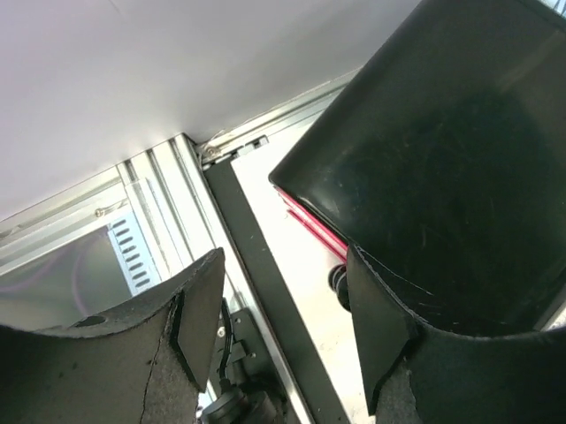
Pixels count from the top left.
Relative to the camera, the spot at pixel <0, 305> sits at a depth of 40.8 centimetres.
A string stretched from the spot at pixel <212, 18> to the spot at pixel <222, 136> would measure 19.9 centimetres.
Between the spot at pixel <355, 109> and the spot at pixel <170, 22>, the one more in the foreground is the spot at pixel <355, 109>.
